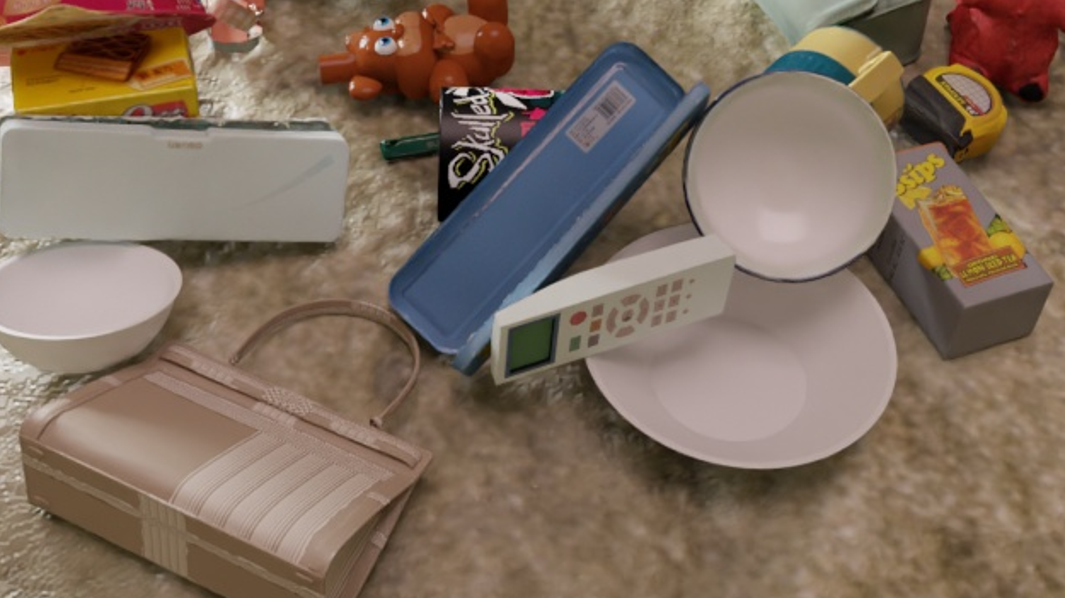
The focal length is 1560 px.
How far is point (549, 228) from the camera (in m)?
0.830
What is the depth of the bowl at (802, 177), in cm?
89.0
